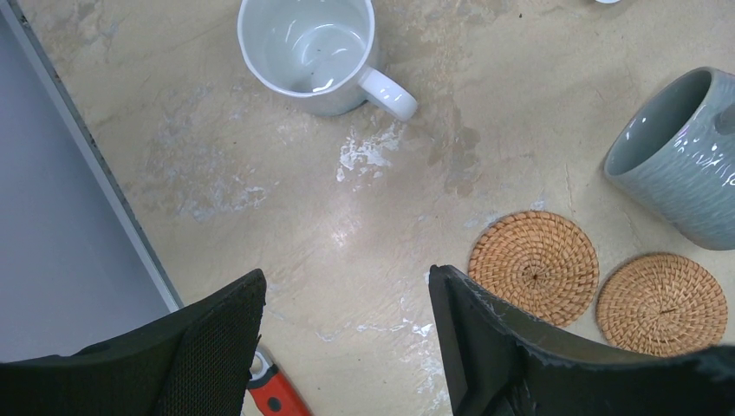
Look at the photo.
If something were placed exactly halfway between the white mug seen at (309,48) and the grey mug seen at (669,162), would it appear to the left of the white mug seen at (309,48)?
No.

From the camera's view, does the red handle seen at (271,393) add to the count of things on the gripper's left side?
Yes.

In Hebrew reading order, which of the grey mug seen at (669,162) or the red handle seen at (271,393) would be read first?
The grey mug.

